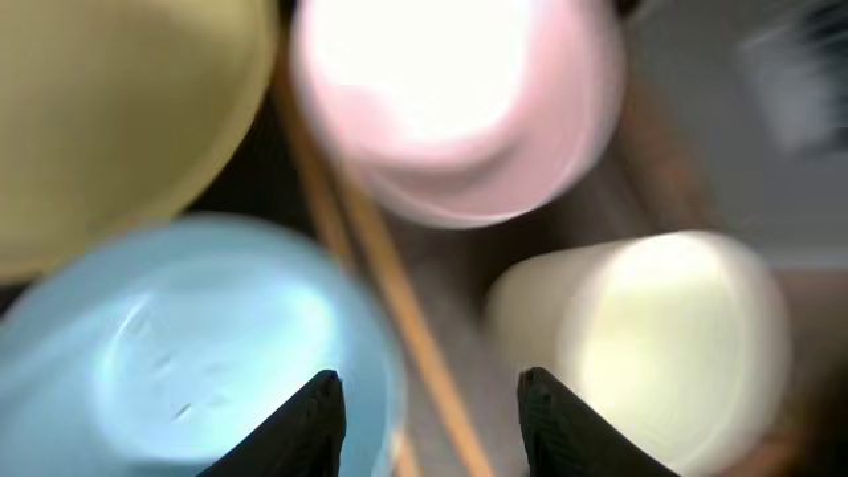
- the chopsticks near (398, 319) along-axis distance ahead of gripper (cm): 9
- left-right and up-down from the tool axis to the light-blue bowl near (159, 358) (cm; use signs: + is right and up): (-10, -4)
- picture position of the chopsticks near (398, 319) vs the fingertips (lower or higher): higher
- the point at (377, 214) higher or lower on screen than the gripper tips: higher
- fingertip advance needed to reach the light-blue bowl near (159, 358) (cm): 6
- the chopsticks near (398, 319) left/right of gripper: left
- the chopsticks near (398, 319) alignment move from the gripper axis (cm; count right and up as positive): (-1, -5)
